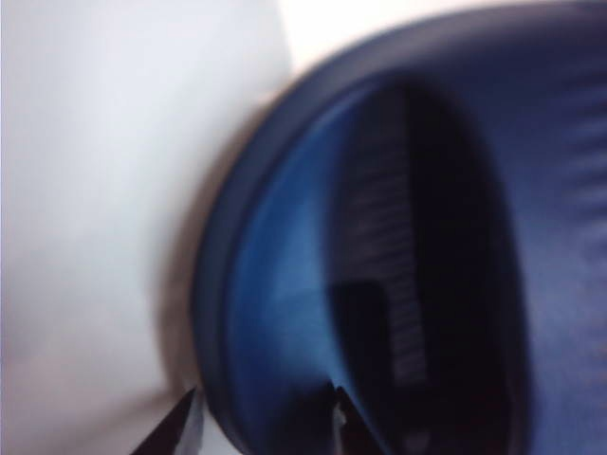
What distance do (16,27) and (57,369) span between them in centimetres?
7.4

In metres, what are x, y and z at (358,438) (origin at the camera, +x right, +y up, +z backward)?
(0.009, -0.039, -0.080)

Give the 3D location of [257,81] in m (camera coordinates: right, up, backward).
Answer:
(-0.012, 0.034, -0.103)

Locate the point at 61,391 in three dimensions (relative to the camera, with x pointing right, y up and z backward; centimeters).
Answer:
(-5.7, -3.8, -9.9)

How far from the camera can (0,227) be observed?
0.299ft

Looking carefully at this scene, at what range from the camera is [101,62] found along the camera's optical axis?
9.2 cm

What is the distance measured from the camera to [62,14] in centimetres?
8.9

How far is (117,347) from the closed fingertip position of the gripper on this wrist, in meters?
0.038

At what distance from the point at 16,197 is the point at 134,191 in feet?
0.076

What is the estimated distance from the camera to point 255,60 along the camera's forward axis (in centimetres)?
10.2

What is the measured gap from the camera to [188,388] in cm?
10.7

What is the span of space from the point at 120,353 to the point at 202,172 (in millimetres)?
47

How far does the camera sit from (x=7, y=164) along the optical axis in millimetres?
90

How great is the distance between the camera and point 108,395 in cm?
10.2

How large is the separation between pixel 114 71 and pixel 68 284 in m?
0.048

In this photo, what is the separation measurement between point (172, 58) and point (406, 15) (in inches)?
2.32

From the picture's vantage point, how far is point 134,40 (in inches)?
3.69

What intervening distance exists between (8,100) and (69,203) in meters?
0.024

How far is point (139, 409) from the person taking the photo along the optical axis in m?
0.105

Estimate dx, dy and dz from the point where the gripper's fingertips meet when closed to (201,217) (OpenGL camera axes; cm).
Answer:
(-1.7, 3.9, -0.7)
